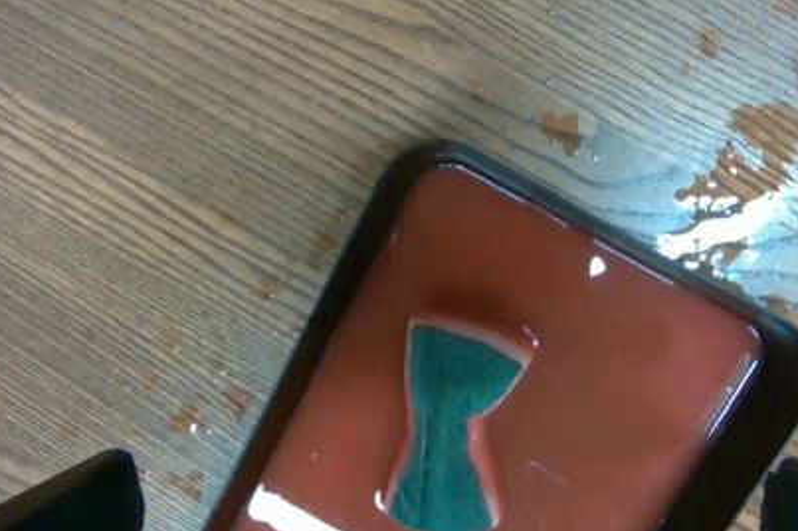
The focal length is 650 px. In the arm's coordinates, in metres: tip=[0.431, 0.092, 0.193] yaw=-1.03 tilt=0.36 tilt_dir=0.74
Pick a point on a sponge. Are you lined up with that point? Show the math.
Sponge: pixel (466, 359)
Where the gripper would land: (485, 292)
Gap right in the image ≈ -0.006 m
Gap up in the image ≈ -0.024 m
Image right, in the arm's axes = (cos(yaw), sin(yaw)) = (cos(-1.03), sin(-1.03)) = (0.515, -0.857)
Image up, in the arm's axes = (-sin(yaw), cos(yaw)) = (0.857, 0.515)
Move = gap right × image right + gap up × image up = -0.006 × (0.515, -0.857) + (-0.024) × (0.857, 0.515) = (-0.024, -0.007) m
New position = tip + move = (0.431, 0.092) + (-0.024, -0.007) = (0.407, 0.085) m
Length of the move = √((-0.024)² + (-0.007)²) = 0.025 m
Lined up (within 0.02 m)? 0.025 ≥ 0.02, so no
